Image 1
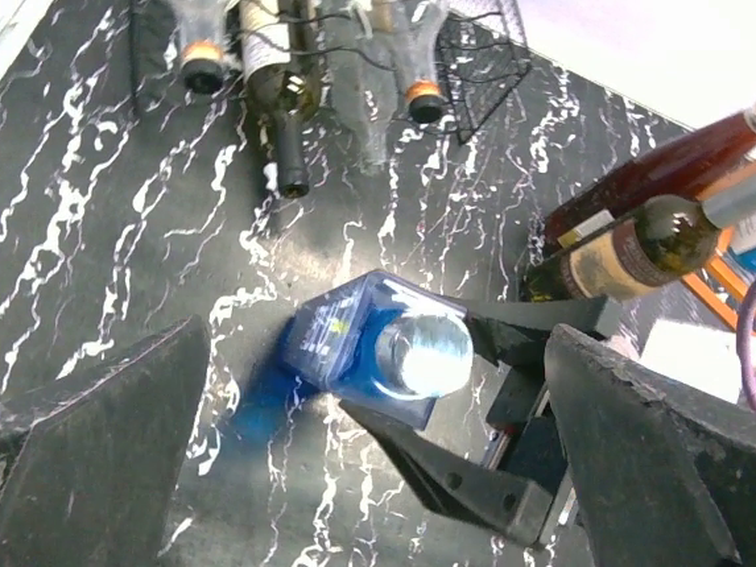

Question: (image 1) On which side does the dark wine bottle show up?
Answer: right

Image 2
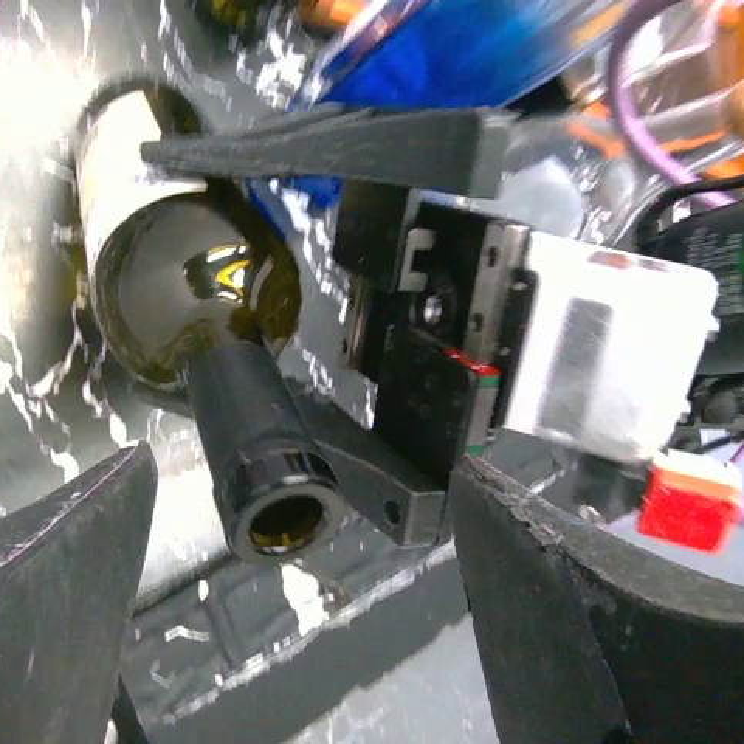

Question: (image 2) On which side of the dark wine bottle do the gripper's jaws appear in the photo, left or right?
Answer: right

